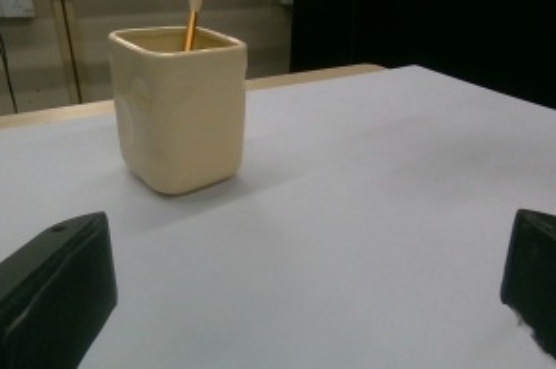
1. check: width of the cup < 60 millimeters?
no
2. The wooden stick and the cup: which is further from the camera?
I think the wooden stick.
